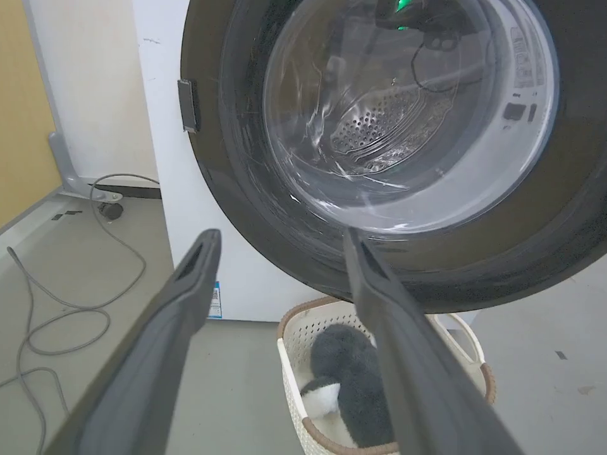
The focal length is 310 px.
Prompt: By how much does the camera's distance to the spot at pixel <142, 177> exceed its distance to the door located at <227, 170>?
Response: 24.3 inches.

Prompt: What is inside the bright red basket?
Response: The basket is off-white with a tan rim, not red, and it holds a dark grey fluffy item with a white part beside it.

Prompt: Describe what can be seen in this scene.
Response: A front-loading washing machine with a large round glass door fills much of the view, and its metal drum shows through the glass. A basket with something fluffy in it sits on the floor below. Two gripper fingers reach in from the bottom edge.

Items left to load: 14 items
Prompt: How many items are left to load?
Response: There are 14 items left to load.

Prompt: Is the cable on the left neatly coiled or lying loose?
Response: Lying loose

